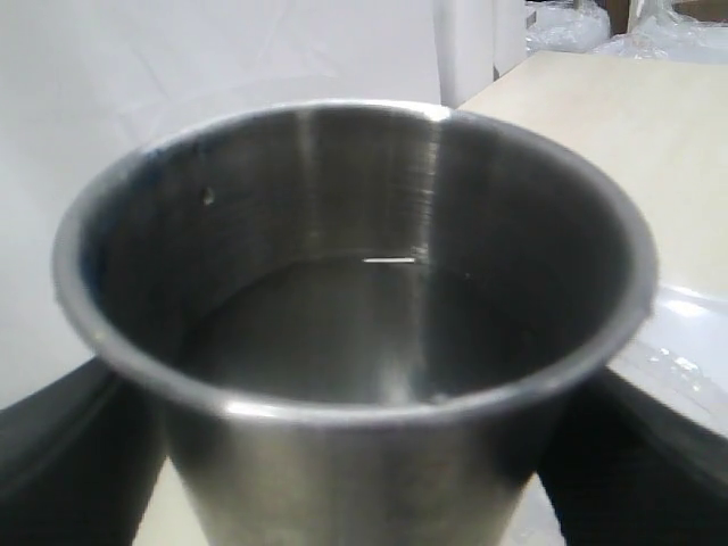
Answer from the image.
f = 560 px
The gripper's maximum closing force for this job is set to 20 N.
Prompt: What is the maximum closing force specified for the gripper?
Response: The maximum closing force specified for the gripper is 20 N.

Prompt: I'd like the distance from the camera to the spot at <427, 282>. Measure in inches.
Response: ~5.9 inches

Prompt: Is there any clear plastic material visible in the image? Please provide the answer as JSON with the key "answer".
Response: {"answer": "yes"}

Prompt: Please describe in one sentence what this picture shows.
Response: The picture shows a close view of a shiny metal cup between two dark gripper fingers, with a pale surface and clear plastic wrapping in the background.

